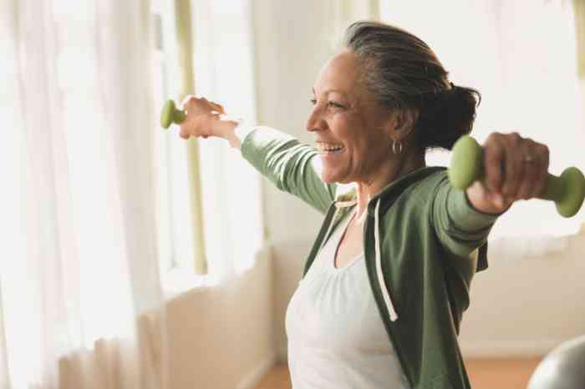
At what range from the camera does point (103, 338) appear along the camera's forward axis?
2.62m

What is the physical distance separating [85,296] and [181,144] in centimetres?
140

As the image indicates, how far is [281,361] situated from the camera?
5117 millimetres

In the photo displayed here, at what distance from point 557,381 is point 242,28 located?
13.3 ft

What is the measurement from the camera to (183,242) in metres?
3.78

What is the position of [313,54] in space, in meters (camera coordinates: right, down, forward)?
(0.14, -0.95, 5.15)

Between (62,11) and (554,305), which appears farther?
(554,305)

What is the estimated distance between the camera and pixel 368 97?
1.35 m

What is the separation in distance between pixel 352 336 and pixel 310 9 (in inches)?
165

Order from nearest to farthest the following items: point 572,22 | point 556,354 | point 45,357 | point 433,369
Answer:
point 556,354 < point 433,369 < point 45,357 < point 572,22

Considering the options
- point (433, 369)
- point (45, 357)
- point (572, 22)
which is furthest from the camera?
point (572, 22)

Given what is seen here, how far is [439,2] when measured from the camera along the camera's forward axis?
5.04 metres

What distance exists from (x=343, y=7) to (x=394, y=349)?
164 inches

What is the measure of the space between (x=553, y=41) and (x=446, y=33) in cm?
70

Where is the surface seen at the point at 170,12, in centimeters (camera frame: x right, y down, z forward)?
(-60, -90, 375)

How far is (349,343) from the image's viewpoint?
1241mm

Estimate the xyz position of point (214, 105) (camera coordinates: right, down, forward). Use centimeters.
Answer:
(-21, -24, 202)

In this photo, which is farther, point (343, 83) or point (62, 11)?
point (62, 11)

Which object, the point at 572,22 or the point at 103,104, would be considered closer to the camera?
the point at 103,104

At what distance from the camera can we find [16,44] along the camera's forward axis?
212cm

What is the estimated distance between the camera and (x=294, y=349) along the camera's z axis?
1.38 m

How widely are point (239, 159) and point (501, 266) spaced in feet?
6.48

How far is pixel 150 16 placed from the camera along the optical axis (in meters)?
3.03
